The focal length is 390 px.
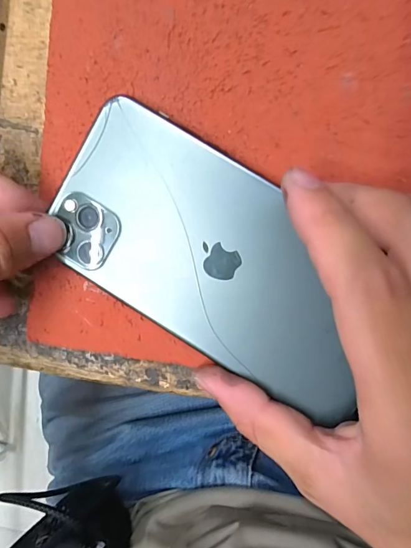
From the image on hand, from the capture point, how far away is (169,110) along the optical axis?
16.5 centimetres

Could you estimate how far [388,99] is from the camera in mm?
153

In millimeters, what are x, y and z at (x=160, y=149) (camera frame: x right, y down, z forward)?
(-18, -50, 157)

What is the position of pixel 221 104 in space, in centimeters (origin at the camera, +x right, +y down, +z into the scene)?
(0.7, -7.1, 16.2)

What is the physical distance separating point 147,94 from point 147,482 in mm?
300

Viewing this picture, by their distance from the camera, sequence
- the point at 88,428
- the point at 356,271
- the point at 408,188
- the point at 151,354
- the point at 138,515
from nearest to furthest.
the point at 356,271, the point at 408,188, the point at 151,354, the point at 138,515, the point at 88,428

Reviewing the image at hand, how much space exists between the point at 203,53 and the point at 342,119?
63 millimetres

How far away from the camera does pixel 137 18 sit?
163 millimetres

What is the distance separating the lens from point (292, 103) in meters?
0.16

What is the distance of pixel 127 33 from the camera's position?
0.537ft

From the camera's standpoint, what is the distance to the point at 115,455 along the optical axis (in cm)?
35.3

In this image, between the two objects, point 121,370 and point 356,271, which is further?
point 121,370

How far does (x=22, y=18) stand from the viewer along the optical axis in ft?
0.57

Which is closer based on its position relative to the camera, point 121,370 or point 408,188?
point 408,188

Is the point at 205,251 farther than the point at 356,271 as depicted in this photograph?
Yes

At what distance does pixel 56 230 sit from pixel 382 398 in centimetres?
13.3

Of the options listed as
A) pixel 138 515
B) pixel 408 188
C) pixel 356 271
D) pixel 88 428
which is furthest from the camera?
pixel 88 428

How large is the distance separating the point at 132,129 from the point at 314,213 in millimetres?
85

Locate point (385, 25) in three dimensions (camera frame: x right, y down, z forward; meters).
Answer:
(0.070, -0.097, 0.150)

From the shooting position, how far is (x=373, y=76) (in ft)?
0.50

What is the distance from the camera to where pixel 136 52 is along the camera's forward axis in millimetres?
164

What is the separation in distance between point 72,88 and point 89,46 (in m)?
0.02

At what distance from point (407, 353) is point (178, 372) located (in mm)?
105
